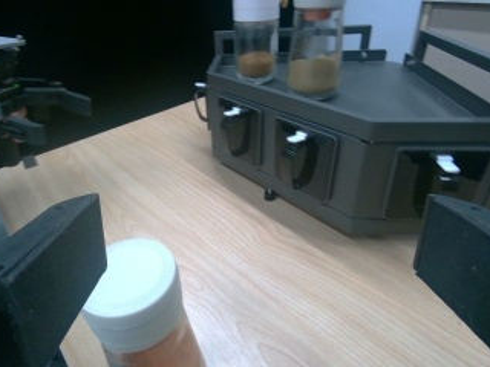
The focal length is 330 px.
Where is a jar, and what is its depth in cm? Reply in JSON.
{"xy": [133, 314], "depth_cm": 17.1}
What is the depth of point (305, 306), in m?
0.326
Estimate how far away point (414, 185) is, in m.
0.332
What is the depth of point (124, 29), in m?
1.482
